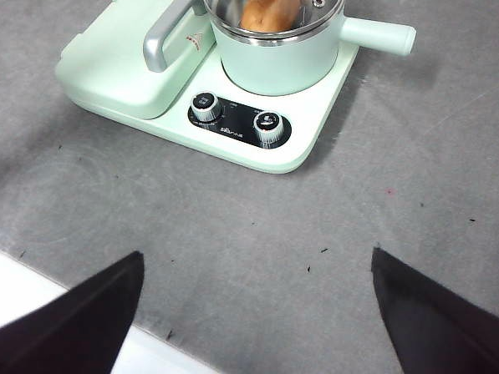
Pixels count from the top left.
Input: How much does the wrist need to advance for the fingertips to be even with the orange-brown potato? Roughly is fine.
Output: 362 millimeters
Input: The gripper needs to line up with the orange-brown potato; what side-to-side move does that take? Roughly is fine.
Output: 14 millimeters to the right
